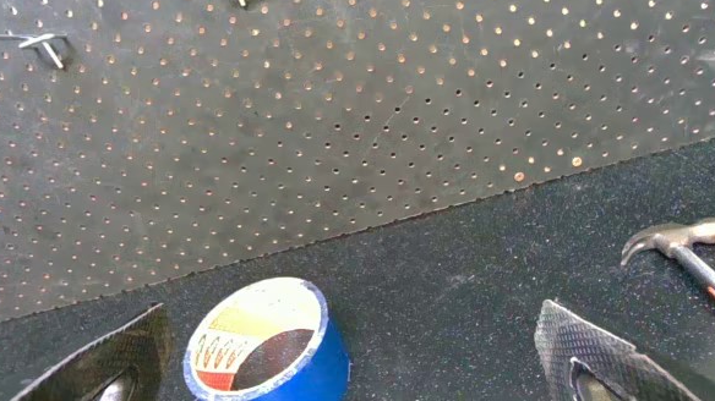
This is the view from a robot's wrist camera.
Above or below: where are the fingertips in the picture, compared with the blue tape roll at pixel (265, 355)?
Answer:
above
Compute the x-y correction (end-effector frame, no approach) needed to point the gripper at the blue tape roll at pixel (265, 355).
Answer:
left 2.6 in and down 6.7 in
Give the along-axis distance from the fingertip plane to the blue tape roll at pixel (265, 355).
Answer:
~4.7 in
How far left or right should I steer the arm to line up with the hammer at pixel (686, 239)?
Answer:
right 8.1 in
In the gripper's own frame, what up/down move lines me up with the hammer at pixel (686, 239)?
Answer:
down 3.0 in
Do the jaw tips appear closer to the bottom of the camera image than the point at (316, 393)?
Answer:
no
